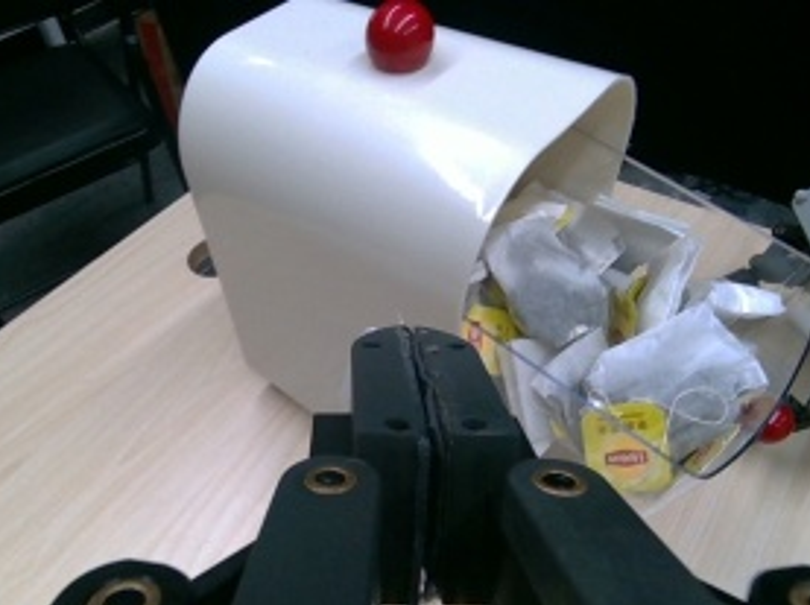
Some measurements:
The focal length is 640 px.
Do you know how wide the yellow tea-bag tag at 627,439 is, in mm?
27 mm
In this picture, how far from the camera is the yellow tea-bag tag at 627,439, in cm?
22.5 cm
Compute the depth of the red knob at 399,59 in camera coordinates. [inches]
9.2 in
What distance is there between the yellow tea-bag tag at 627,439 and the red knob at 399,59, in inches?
6.3 in
